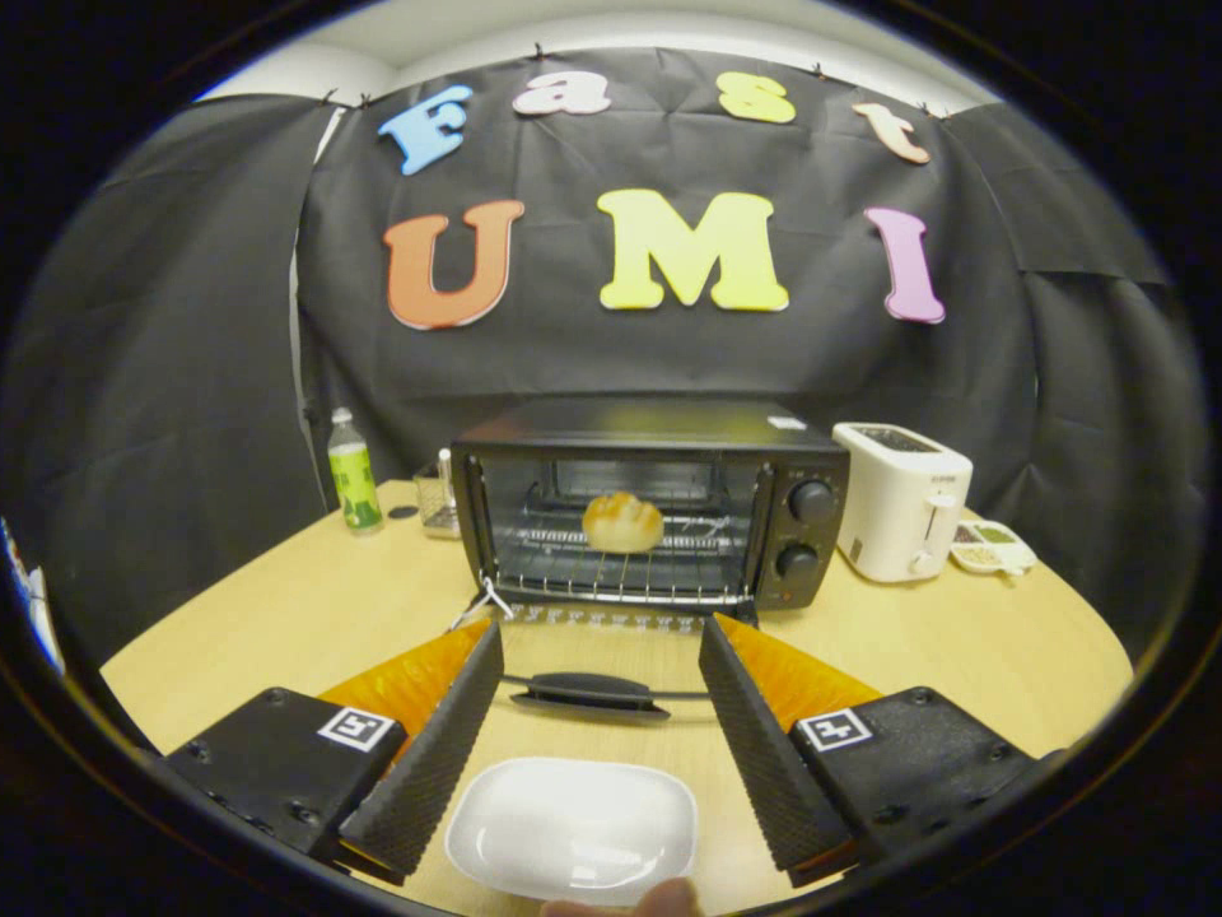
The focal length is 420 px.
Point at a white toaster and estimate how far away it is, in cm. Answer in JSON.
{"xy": [908, 473], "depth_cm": 32.6}
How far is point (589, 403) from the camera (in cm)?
49.9
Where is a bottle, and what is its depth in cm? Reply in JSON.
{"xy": [348, 450], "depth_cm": 47.9}
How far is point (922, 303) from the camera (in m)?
0.586
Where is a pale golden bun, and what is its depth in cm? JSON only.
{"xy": [620, 517], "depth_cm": 35.1}
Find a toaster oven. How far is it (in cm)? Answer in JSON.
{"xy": [727, 462], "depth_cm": 30.0}
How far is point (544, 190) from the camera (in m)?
0.639
